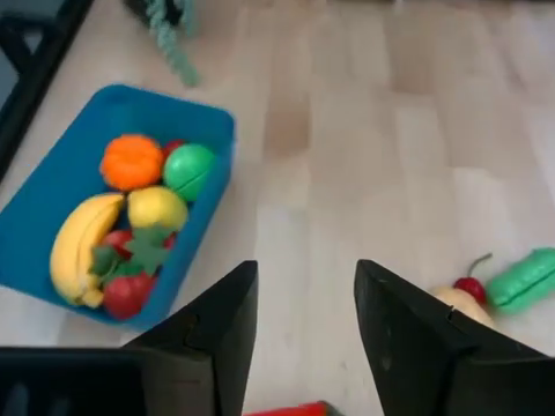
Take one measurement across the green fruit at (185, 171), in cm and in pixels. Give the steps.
Actual size ≈ 4.4 cm
Endpoints: (177, 193), (196, 143)
Apparent size = √((196 - 177)² + (193 - 143)²) = 53 px
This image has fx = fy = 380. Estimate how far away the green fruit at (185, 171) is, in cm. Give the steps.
Distance = focal length × actual size / apparent size = 380 × 4.4 / 53 = 31.5 cm
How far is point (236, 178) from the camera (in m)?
0.355
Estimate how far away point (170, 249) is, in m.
0.266
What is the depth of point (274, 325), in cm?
28.7
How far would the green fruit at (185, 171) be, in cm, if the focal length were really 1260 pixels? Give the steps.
Distance = focal length × actual size / apparent size = 1260 × 4.4 / 53 = 104.6 cm
